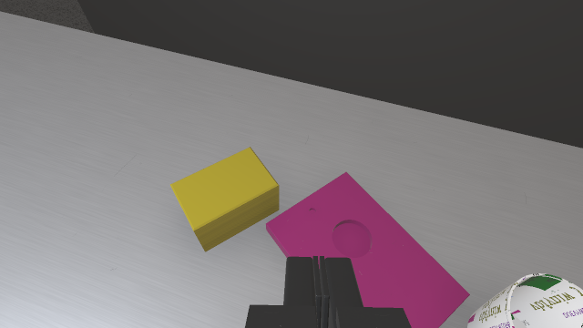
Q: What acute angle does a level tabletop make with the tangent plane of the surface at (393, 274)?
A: 0 degrees
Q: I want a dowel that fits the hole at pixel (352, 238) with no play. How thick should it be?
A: 3.4 centimeters
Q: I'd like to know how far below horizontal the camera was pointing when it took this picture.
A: 54 degrees
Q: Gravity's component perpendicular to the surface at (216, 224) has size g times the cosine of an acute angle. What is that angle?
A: 89 degrees
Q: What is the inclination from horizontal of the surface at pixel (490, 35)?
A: 90 degrees
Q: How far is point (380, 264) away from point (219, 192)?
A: 13.9 centimeters
